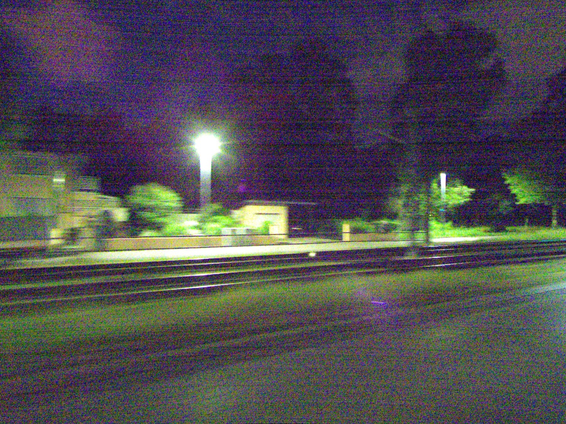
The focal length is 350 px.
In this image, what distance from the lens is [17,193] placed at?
75.4 feet

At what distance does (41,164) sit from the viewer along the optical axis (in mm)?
23581

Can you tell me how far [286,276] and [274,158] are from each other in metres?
35.9

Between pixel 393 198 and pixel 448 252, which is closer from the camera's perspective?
pixel 448 252

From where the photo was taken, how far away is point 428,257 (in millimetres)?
12794

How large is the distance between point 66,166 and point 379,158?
35.4 meters

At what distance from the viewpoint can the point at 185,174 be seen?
43.6m

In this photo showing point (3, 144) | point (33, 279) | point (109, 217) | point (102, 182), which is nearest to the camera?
point (33, 279)

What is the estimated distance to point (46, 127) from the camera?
24.8m

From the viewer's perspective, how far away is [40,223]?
11807mm

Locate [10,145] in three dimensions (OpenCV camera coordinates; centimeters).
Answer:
(-961, -226, 1230)

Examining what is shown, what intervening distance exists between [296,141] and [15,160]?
25499 millimetres

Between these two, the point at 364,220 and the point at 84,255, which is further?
the point at 364,220

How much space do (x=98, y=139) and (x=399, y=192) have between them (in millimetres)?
40241

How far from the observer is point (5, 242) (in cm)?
1131

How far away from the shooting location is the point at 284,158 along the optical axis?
1449 inches

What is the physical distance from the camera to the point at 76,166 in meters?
28.0

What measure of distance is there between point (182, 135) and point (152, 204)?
29048mm

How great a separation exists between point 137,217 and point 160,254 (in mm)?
8568

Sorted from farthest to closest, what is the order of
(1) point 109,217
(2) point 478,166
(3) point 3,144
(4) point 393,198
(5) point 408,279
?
(2) point 478,166, (4) point 393,198, (1) point 109,217, (3) point 3,144, (5) point 408,279

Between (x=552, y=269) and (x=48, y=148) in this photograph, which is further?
(x=48, y=148)

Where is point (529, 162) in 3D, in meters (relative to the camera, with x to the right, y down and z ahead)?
(20.11, -3.89, 28.48)

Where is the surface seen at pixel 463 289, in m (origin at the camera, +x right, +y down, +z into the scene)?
(3.45, 1.43, 6.64)
